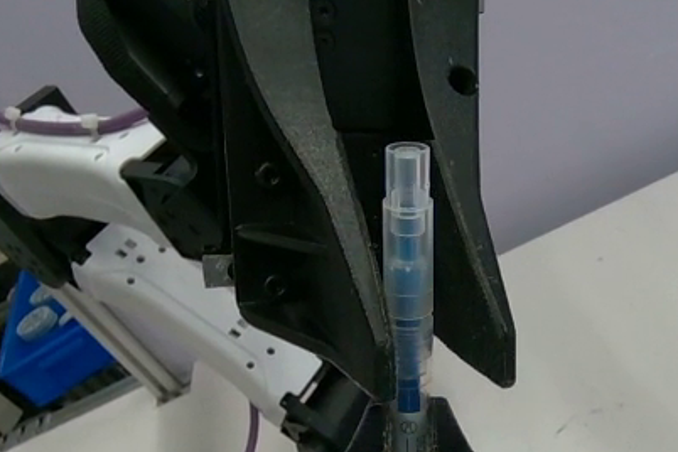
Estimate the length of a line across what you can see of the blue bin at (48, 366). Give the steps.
Real size ≈ 11.0 cm
Edge pixels: (4, 380), (59, 326)
Apparent size = √((59 - 4)² + (380 - 326)²) = 77 px
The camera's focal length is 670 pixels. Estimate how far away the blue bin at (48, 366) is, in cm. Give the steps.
Distance = focal length · real size / apparent size = 670 · 11.0 / 77 = 95.7 cm
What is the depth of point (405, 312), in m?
0.126
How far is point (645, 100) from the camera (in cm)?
73.8
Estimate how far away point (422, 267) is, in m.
0.121
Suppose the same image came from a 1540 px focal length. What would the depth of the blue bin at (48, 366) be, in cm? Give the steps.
Distance = focal length · real size / apparent size = 1540 · 11.0 / 77 = 220.0 cm
